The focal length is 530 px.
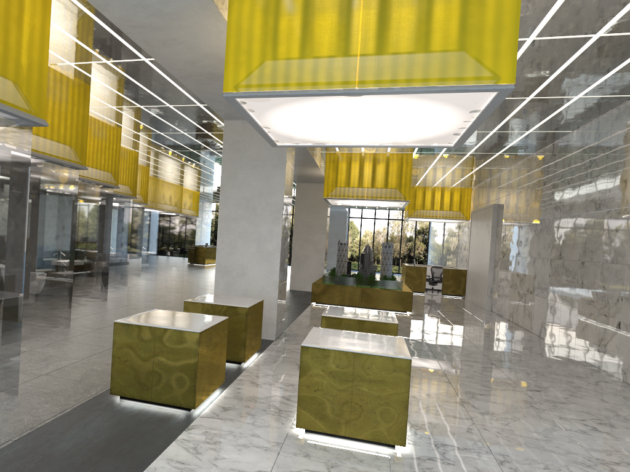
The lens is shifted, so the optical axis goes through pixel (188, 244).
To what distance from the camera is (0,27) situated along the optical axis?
21.3 feet

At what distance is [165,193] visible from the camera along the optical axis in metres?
34.8

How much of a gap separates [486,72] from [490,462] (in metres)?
4.41

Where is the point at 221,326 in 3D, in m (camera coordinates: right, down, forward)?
(0.51, 1.27, 8.06)

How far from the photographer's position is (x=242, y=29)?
20.5ft

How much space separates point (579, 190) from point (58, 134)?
1324cm

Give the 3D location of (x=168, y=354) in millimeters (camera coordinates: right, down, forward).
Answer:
(-259, 1517, 7173)

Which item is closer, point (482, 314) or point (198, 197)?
point (482, 314)

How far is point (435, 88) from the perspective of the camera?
18.2 ft

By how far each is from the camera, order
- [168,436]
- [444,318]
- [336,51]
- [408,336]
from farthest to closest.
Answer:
[444,318], [408,336], [168,436], [336,51]

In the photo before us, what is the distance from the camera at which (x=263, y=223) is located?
12855 mm

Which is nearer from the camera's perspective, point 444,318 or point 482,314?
point 444,318

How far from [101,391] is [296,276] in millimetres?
19537

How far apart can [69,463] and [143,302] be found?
1277 cm

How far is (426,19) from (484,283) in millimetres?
20859

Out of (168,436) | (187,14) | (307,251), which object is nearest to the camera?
(168,436)

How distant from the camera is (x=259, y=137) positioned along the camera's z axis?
12.9 m

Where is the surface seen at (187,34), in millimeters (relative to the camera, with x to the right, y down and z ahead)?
(19, -3066, 7684)

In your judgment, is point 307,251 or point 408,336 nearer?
point 408,336

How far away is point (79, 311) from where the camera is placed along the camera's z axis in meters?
15.3

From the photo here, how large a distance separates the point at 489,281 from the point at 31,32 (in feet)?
71.7

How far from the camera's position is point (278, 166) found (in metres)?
12.7

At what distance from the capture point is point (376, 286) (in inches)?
790
